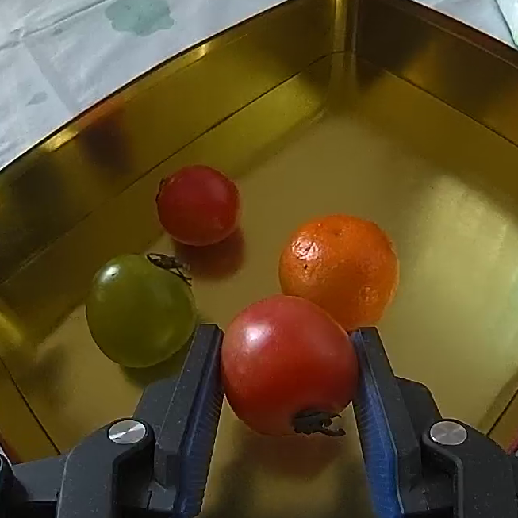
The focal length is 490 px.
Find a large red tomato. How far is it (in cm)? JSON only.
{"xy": [289, 364], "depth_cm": 9.9}
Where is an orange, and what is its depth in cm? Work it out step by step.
Position in the image: (339, 271)
Endpoints: (289, 236), (394, 295)
Apparent size = sqrt((394 - 289)**2 + (295 - 236)**2) = 120 px
Actual size ~ 3.9 cm
Depth = focal length * actual size / apparent size = 490 * 3.9 / 120 = 15.9 cm
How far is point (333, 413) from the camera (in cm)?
10.2
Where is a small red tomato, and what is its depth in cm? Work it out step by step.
Position in the image: (197, 205)
Endpoints: (156, 207), (239, 207)
Apparent size = 239 - 156 = 83 px
Actual size ~ 3.1 cm
Depth = focal length * actual size / apparent size = 490 * 3.1 / 83 = 18.3 cm
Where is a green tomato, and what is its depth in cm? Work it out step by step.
Position in the image: (140, 311)
Endpoints: (126, 254), (155, 365)
Apparent size = sqrt((155 - 126)**2 + (365 - 254)**2) = 115 px
Actual size ~ 3.7 cm
Depth = focal length * actual size / apparent size = 490 * 3.7 / 115 = 15.8 cm
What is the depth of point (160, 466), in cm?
7.2
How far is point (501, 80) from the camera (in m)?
0.204
